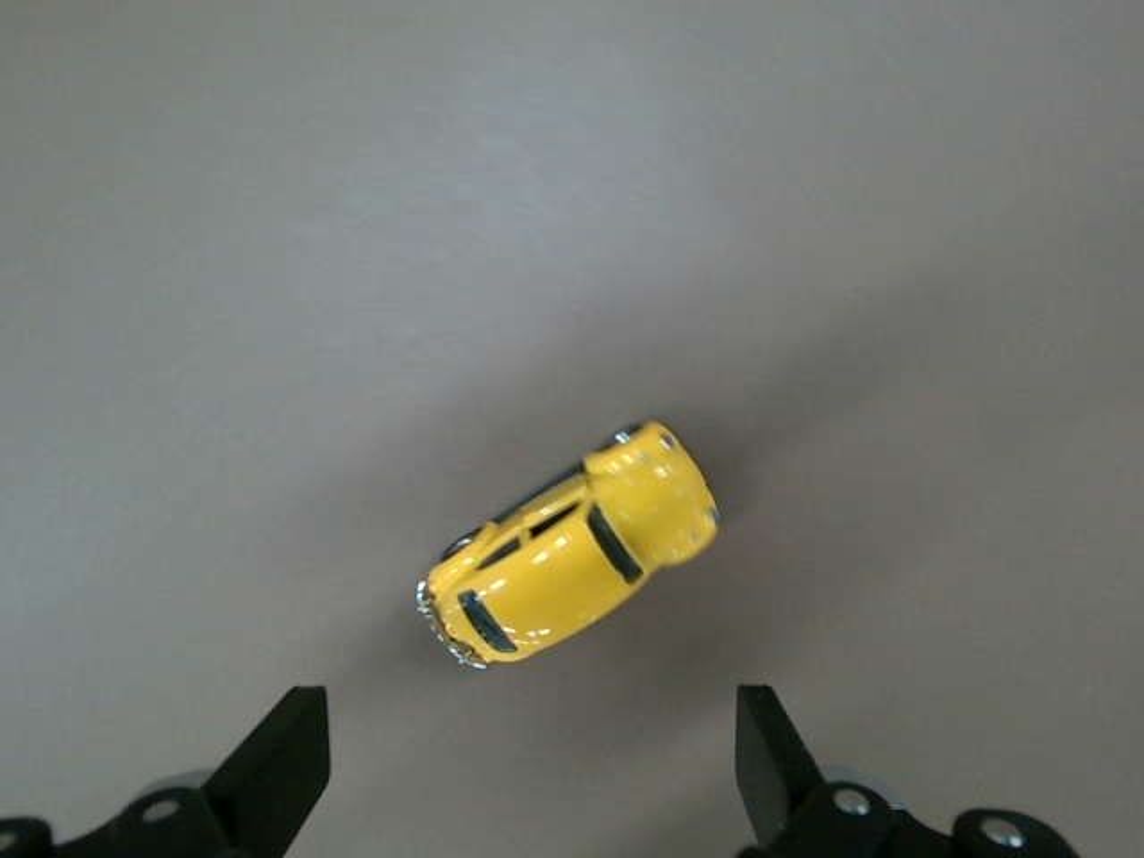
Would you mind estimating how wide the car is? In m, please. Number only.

0.050

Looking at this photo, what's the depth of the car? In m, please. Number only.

0.224

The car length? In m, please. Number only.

0.112

